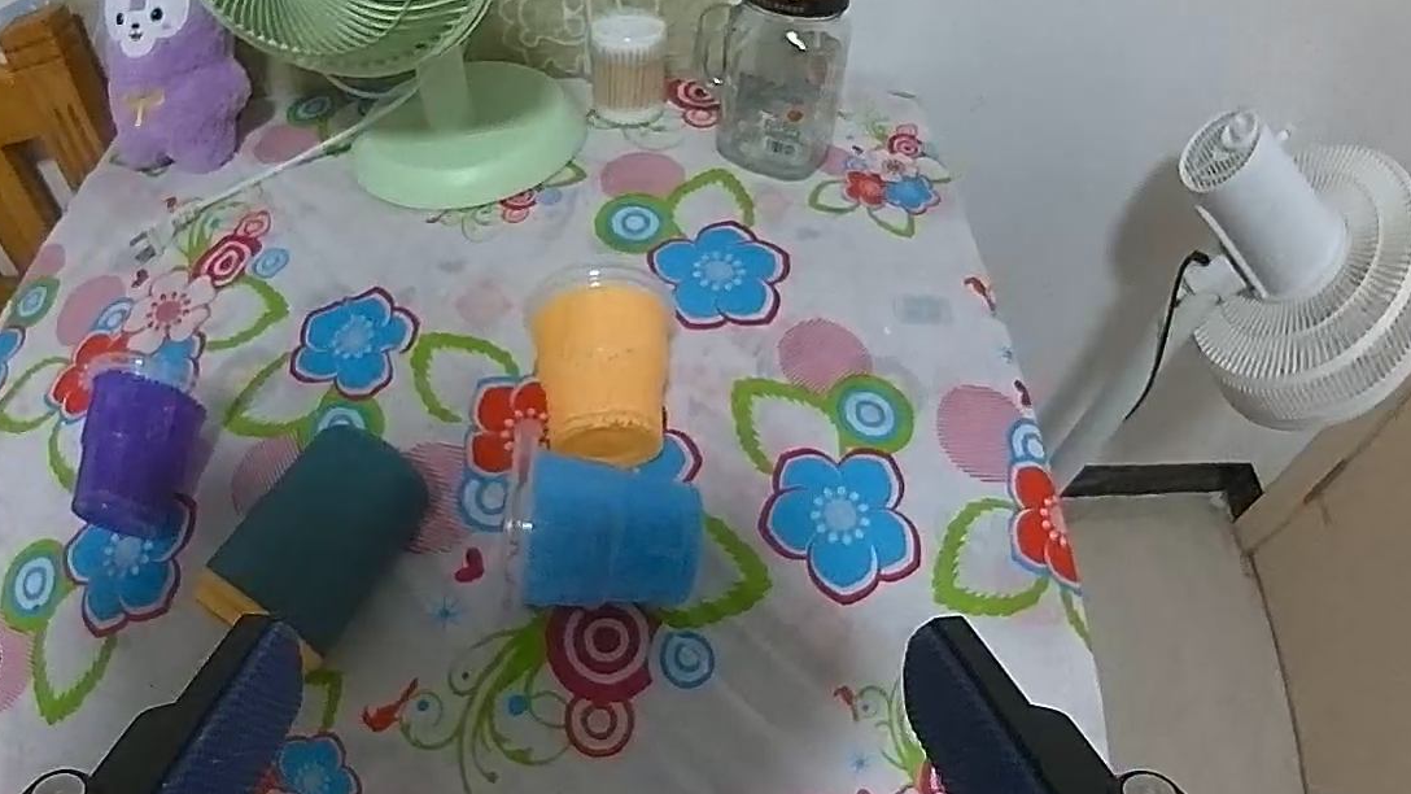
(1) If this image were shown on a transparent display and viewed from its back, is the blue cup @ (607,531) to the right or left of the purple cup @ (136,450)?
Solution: left
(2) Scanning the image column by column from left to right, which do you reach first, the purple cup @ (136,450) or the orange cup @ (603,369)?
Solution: the purple cup
